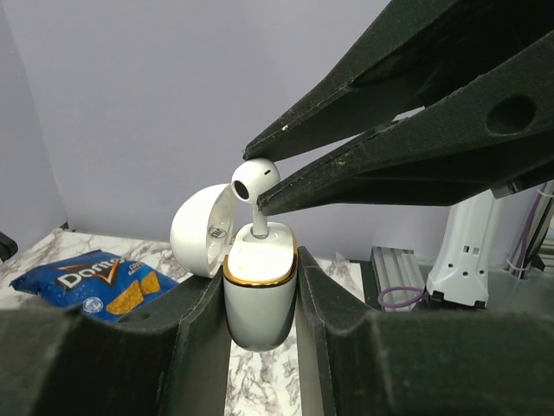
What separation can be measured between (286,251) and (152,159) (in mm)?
688

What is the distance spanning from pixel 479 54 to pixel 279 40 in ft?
1.810

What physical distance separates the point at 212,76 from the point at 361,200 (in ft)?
1.913

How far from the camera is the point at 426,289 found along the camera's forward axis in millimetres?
448

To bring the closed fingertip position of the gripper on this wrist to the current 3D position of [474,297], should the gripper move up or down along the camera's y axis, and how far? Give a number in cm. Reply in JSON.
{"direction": "down", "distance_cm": 8.4}

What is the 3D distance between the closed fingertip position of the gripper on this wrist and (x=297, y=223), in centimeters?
60.7

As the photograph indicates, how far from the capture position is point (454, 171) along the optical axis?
4.38 inches

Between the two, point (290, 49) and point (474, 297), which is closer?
point (474, 297)

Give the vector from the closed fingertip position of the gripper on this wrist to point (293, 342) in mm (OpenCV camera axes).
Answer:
(28, 187, 384)

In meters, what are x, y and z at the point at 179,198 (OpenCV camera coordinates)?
(-0.225, -0.030, 0.764)

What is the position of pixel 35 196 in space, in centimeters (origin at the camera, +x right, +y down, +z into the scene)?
(-53.2, -3.5, 73.3)

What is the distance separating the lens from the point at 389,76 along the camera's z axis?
10.0 cm

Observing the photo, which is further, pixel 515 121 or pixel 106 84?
pixel 106 84

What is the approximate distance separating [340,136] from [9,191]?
30.69 inches

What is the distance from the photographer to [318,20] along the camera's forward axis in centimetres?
57.0

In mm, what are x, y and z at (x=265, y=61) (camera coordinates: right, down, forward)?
(-25, -271, 610)

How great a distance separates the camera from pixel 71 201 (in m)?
0.808

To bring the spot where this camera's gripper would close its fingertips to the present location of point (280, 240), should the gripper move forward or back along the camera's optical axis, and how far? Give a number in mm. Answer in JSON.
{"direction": "back", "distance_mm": 31}

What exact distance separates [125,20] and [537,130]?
2.332ft

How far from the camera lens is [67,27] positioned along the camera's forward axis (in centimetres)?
62.4

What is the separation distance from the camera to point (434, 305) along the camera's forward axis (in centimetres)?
41.7

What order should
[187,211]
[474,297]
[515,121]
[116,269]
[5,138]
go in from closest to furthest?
1. [515,121]
2. [187,211]
3. [474,297]
4. [116,269]
5. [5,138]

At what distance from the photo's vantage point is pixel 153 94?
66.2cm

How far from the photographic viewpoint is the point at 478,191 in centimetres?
12.2

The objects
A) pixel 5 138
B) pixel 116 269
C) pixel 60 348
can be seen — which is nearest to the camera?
pixel 60 348

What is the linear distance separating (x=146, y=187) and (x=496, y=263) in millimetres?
787

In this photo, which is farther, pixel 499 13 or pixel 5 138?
pixel 5 138
